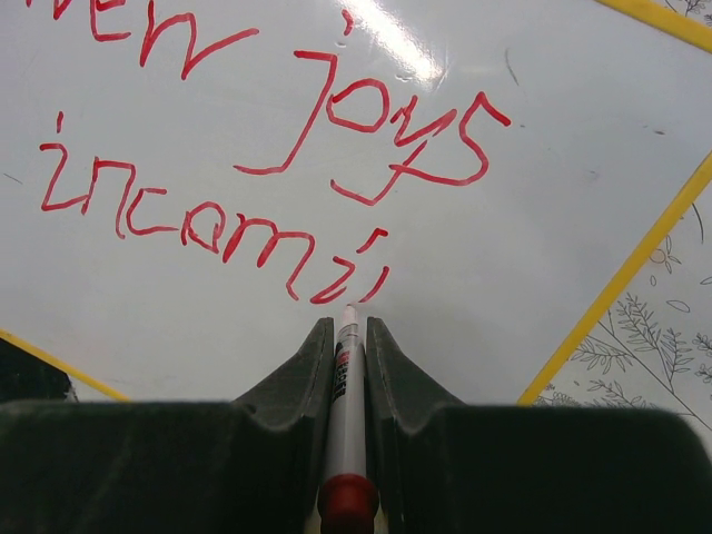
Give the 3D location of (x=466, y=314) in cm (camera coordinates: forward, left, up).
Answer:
(18.3, -4.6, -1.8)

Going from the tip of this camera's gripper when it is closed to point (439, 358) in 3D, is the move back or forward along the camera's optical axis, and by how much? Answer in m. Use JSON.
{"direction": "forward", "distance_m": 0.042}

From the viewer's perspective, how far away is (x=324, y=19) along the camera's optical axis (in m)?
0.16

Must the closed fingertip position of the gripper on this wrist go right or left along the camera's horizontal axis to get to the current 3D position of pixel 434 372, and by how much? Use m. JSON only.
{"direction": "right", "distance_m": 0.036}

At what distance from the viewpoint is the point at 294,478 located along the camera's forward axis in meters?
0.06

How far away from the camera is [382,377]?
3.76 inches

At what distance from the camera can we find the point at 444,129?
0.16 metres

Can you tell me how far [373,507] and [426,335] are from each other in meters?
0.12

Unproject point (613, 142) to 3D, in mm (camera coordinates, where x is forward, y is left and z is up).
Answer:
(153, -91, 46)

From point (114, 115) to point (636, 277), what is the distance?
0.921ft

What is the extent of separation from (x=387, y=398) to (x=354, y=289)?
0.11m

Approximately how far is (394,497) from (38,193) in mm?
236

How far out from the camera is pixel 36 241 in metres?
0.23

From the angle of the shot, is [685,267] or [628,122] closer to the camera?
[628,122]

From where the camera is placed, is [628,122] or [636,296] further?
[636,296]

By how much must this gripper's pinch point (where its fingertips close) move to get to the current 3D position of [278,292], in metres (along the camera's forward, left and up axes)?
(0.050, 0.034, 0.010)

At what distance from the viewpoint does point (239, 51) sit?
17.2cm

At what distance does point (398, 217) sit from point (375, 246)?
1.6cm

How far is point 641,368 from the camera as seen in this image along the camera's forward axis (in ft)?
0.78

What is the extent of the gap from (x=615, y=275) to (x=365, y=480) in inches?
5.37

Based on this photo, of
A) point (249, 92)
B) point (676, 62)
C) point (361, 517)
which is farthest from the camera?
point (249, 92)

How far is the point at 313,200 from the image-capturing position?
183 mm

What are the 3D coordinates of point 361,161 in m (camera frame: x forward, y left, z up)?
(0.175, -0.002, 0.044)

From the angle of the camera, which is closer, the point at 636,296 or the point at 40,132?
the point at 40,132

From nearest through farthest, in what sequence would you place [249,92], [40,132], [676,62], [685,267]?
[676,62]
[249,92]
[40,132]
[685,267]

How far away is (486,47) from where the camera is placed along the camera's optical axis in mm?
153

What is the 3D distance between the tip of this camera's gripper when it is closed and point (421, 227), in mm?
54
